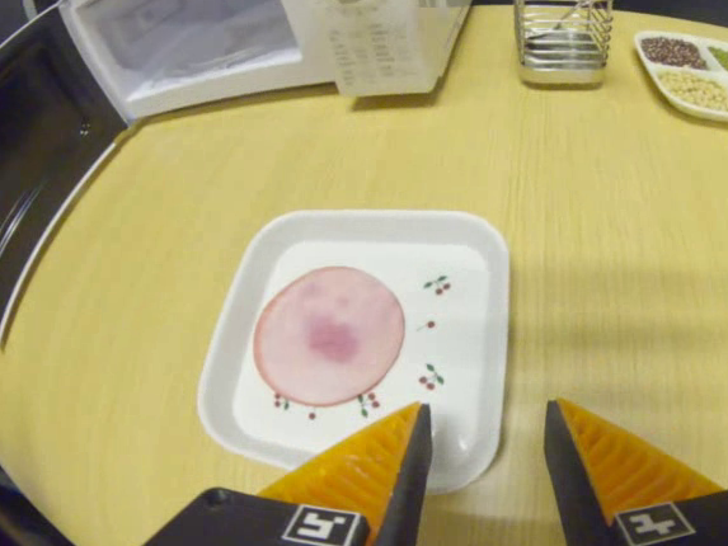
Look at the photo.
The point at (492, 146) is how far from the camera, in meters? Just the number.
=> 0.256
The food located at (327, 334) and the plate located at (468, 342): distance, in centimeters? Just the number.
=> 7.3
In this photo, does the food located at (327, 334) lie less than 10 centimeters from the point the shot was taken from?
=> no
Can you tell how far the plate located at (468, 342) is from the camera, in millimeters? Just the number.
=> 190
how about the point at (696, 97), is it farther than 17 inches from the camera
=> no
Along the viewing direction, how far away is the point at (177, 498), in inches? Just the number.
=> 7.4
